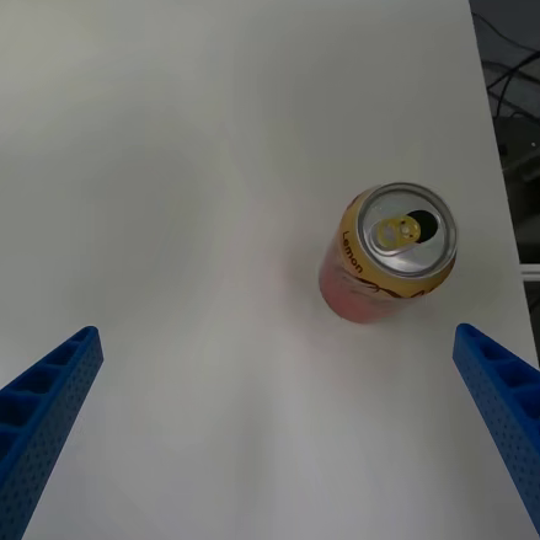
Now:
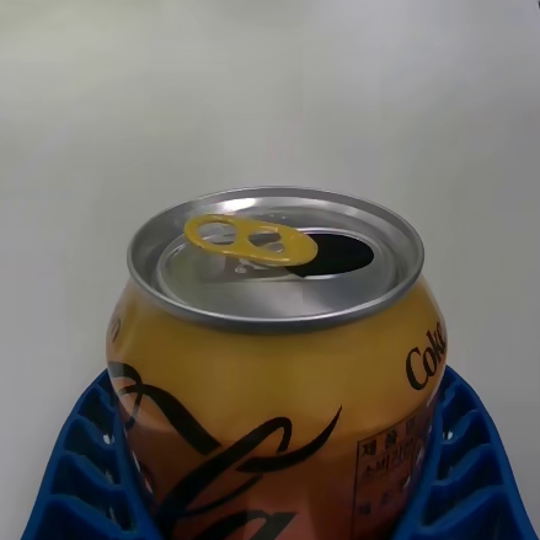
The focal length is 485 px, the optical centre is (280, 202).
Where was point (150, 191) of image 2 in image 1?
[137, 176]
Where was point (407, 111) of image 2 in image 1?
[328, 47]
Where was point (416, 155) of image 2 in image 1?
[339, 91]
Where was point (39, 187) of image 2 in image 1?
[53, 194]
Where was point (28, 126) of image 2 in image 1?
[24, 141]
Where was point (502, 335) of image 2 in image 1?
hidden
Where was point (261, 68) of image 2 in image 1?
[196, 32]
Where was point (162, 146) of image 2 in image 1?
[135, 134]
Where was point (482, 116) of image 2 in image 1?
[393, 35]
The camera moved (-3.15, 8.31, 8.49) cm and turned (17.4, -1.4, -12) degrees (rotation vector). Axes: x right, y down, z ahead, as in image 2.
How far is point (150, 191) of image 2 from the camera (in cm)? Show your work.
Same point in image 1: (137, 176)
Lens distortion: small
With the camera's turn undone = (137, 176) rotated by (-17.4, 1.4, 12) degrees = (140, 295)
Disparity in y = 295 − 191 = 104 px
Pixels from centre = 295 − 202 = 93 px
Depth = (focal length × move down − pixels from centre × move ahead) ÷ disparity = (485 × 8.31 − 93 × 8.49) ÷ 104 = (4030.35 − 789.57) ÷ 104 = 3240.78 ÷ 104 = 31.2 cm
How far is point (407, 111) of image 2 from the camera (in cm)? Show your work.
Same point in image 1: (328, 47)
Lens distortion: small
With the camera's turn undone = (328, 47) rotated by (-17.4, 1.4, 12) degrees = (352, 212)
Disparity in y = 212 − 111 = 101 px
Pixels from centre = 212 − 202 = 10 px
Depth = (focal length × move down − pixels from centre × move ahead) ÷ disparity = (485 × 8.31 − 10 × 8.49) ÷ 101 = (4030.35 − 84.9) ÷ 101 = 3945.45 ÷ 101 = 39.1 cm
